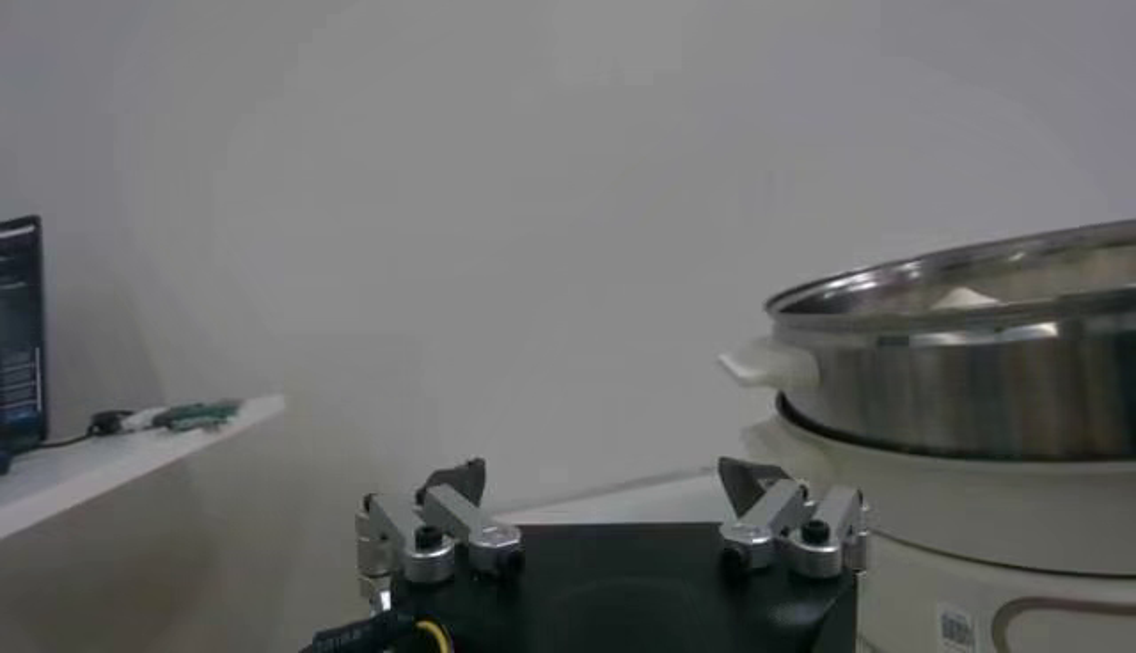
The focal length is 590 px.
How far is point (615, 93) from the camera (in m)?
0.660
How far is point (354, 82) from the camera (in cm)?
67.8
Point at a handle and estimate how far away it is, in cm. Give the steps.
Pixel: (771, 364)
Edges: (719, 358), (817, 367)
Size in pixels = √((817 − 719)² + (367 − 358)²) = 98 px
True size ≈ 6.4 cm
Depth = focal length × true size ÷ size in pixels = 590 × 6.4 ÷ 98 = 38.5 cm
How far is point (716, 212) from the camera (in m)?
0.669
